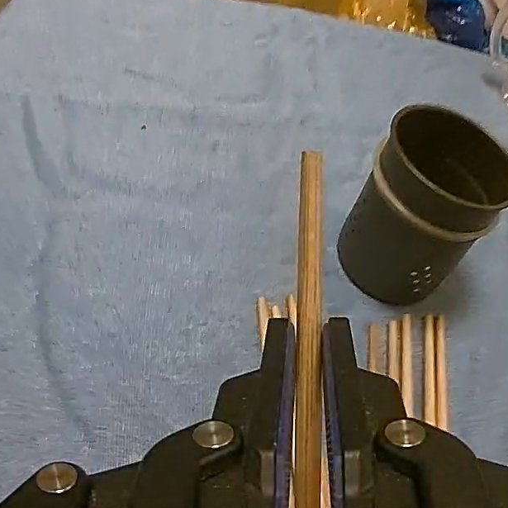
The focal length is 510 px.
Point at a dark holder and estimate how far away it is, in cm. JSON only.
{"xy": [406, 197], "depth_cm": 26.0}
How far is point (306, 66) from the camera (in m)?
0.480
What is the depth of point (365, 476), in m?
0.075
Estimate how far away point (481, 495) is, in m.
0.064
